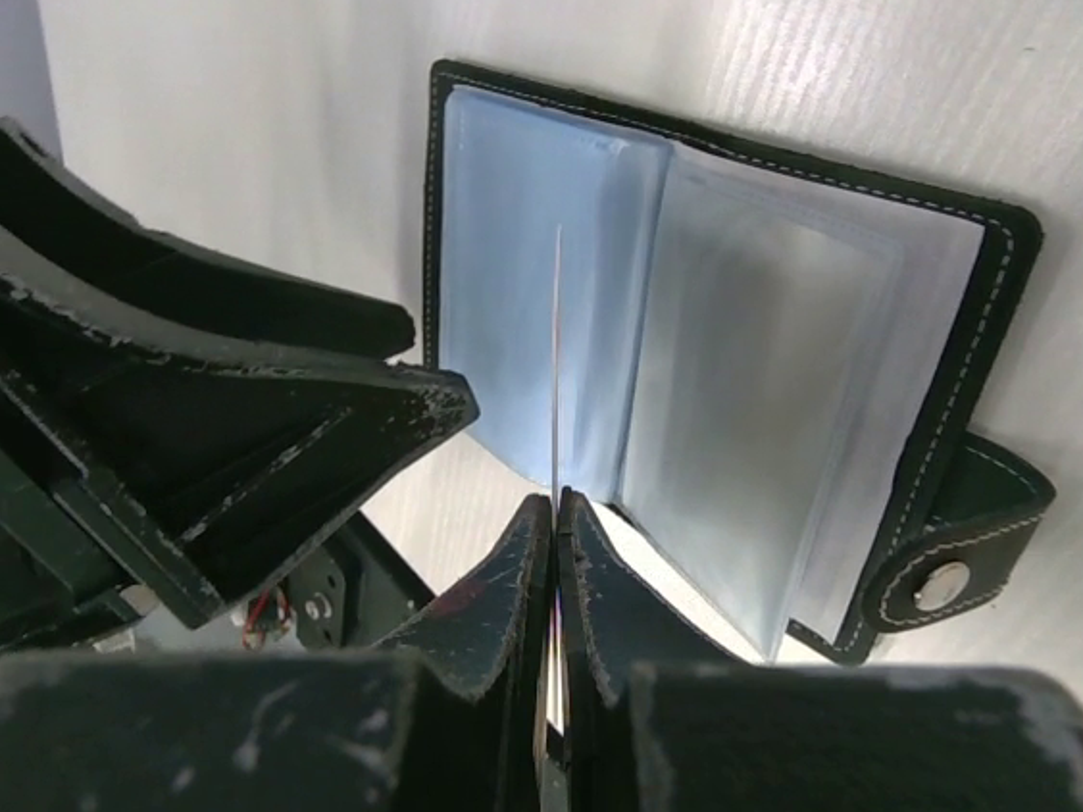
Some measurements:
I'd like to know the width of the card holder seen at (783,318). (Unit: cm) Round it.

Somewhere near 10 cm.

